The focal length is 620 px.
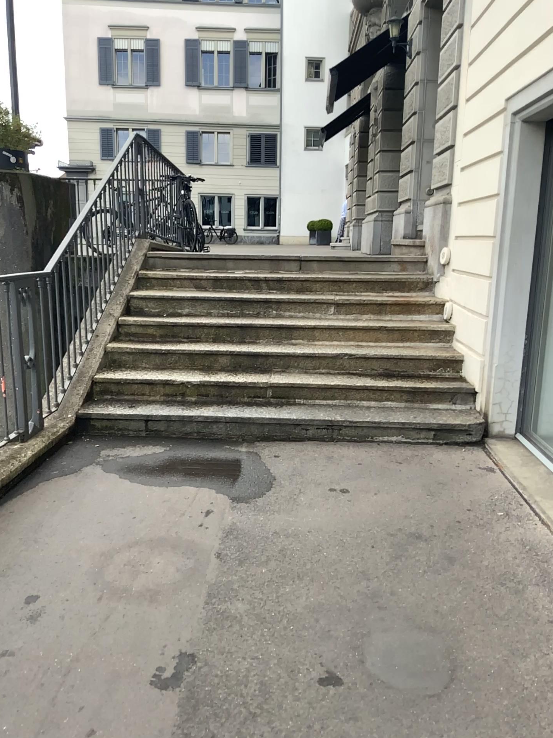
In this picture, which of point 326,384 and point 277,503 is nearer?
point 277,503

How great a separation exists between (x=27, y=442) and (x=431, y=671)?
2.64m

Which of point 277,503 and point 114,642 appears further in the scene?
point 277,503

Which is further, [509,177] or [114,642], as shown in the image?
[509,177]

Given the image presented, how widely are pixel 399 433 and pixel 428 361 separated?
2.81 feet

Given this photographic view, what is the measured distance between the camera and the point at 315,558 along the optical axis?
106 inches

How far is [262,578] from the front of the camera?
8.31 ft

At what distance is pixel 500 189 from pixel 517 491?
2.01 metres

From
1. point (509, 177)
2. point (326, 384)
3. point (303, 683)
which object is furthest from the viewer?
point (326, 384)

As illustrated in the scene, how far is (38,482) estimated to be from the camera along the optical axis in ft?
11.3

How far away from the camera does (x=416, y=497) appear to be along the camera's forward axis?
334 cm

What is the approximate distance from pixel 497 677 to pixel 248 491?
1635mm

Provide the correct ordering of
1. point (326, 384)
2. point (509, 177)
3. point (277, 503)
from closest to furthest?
1. point (277, 503)
2. point (509, 177)
3. point (326, 384)

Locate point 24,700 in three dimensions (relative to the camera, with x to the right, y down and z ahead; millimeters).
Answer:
(-751, 988, 1847)

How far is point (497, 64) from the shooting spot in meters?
4.17

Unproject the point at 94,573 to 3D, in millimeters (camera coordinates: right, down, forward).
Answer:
(-754, 843, 2559)

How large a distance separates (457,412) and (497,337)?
0.59 meters

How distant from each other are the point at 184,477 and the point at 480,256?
8.79 ft

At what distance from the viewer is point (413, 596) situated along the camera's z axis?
7.92 feet

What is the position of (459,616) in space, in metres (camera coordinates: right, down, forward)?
(0.68, 0.91, 2.28)

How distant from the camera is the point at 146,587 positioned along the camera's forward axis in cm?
246

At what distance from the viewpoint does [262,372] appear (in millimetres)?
4829

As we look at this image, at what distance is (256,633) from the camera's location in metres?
2.19
